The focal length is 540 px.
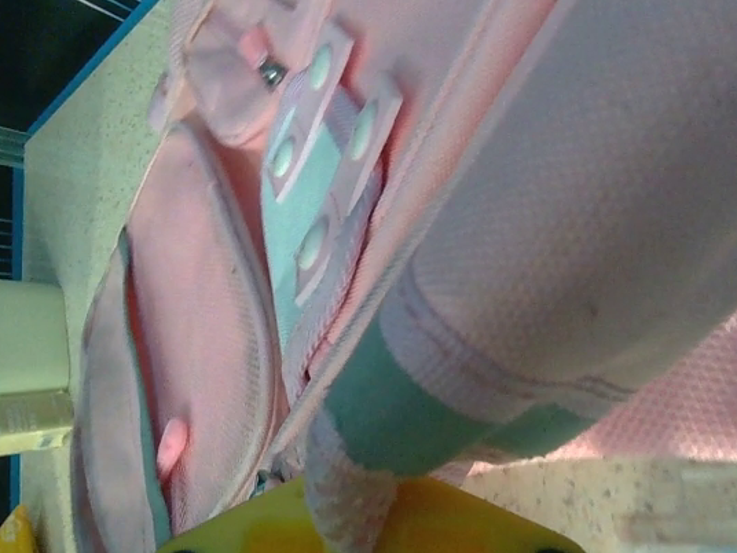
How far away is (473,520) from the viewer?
69mm

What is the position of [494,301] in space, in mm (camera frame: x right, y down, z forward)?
(12, 3, 54)

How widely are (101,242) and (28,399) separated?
0.533 feet

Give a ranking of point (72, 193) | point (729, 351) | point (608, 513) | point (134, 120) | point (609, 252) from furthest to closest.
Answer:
1. point (72, 193)
2. point (134, 120)
3. point (608, 513)
4. point (729, 351)
5. point (609, 252)

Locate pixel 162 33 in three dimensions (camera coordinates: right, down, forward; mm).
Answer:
(-172, -203, 449)

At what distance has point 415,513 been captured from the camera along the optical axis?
7.1cm

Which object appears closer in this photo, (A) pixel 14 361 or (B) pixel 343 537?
(B) pixel 343 537

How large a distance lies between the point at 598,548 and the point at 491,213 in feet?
0.604

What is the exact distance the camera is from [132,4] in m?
0.514

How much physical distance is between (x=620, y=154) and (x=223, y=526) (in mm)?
63

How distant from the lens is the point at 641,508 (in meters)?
0.183

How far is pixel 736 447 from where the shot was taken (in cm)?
15.5

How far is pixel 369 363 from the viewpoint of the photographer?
0.060 meters

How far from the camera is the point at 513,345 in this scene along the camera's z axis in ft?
0.177

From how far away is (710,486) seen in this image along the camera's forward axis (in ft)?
0.559

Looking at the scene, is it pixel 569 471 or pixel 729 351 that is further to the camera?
pixel 569 471

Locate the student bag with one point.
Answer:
(205,355)
